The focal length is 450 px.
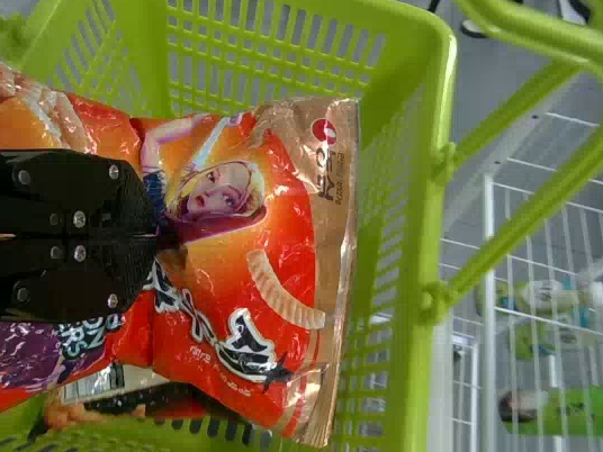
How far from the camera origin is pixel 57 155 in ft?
0.414

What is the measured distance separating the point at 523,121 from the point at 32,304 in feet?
1.584

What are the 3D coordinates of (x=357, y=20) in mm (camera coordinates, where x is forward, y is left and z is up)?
(308, -39, 143)

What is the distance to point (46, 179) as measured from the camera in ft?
0.403

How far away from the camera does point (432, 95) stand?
27.9 cm

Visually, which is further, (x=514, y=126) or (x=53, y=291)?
(x=514, y=126)

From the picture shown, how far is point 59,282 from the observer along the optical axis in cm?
13.0

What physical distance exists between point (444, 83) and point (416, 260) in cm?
12.1

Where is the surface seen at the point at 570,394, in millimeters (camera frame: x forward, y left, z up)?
(574, -356, -223)

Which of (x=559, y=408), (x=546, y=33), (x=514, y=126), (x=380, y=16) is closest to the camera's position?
(x=546, y=33)

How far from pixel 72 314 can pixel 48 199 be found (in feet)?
0.119

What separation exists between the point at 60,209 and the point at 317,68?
0.877ft

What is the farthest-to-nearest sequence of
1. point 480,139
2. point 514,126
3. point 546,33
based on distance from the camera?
point 514,126, point 480,139, point 546,33

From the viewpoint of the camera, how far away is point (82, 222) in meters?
0.138

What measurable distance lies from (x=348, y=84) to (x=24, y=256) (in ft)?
0.951

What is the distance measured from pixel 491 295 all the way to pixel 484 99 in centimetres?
150.7

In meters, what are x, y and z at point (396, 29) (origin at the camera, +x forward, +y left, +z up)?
(0.308, -0.066, 0.137)

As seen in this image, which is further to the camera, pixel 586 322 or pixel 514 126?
pixel 586 322

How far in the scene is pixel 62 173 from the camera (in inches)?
5.04

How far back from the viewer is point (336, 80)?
354 mm

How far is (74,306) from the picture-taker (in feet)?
0.447

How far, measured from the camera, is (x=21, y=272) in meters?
0.115
